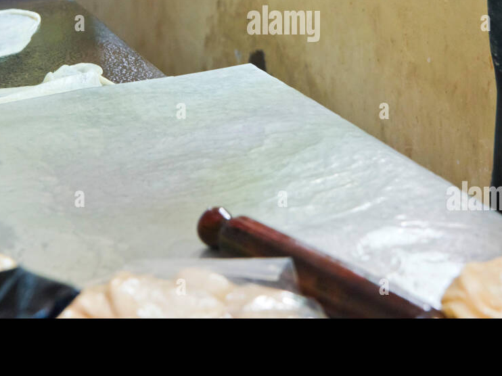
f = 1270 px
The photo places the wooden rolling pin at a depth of 1.24 metres.
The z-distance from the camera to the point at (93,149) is 1.61 metres.
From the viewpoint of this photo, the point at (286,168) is 1.56 metres away.
